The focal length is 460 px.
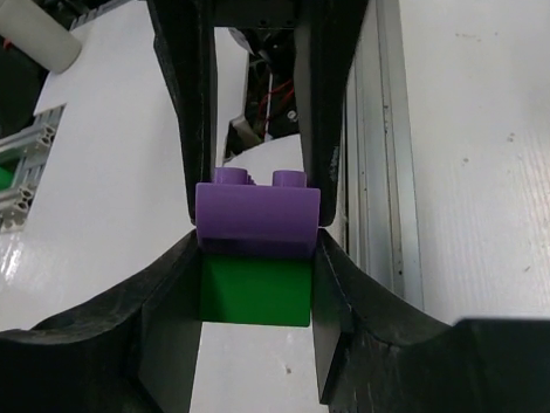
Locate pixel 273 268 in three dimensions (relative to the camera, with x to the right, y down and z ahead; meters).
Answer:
(0.000, 0.017, 0.128)

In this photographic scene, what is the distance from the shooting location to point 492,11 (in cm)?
44.0

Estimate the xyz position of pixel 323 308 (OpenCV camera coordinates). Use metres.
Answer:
(0.010, 0.021, 0.096)

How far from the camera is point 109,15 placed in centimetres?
86.2

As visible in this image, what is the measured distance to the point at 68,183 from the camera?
68.1 cm

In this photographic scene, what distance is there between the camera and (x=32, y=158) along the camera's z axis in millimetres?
768

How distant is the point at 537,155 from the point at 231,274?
32.9 cm

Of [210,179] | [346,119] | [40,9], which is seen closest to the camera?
[210,179]

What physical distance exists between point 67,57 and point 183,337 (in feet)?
2.829

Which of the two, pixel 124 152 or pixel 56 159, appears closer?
pixel 124 152

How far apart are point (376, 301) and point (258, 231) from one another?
1.67 inches

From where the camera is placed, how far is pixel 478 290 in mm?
345

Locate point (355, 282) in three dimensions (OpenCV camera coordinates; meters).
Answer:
(0.017, 0.016, 0.096)

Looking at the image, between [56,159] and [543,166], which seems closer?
[543,166]

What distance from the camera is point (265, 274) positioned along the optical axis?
12.8cm

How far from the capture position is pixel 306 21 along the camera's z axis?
0.138 metres

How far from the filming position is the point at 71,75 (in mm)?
831

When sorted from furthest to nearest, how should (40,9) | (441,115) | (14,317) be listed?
(40,9) → (14,317) → (441,115)

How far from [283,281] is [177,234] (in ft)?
1.352

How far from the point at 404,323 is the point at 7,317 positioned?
67.4 centimetres

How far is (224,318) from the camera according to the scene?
12.9 cm

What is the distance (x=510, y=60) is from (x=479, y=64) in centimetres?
2.7
